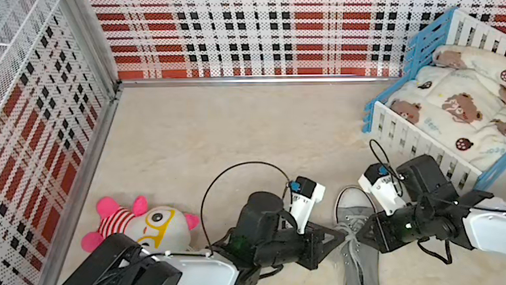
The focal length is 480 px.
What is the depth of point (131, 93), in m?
1.240
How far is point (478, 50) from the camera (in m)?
1.092
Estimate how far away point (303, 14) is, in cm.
114.1
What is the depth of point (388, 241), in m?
0.798
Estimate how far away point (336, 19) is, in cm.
116.0
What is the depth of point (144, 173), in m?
1.069
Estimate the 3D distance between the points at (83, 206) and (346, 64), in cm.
71.1
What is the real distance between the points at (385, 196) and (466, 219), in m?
0.202
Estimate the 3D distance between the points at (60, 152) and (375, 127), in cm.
69.7
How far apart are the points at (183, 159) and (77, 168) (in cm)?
26.3
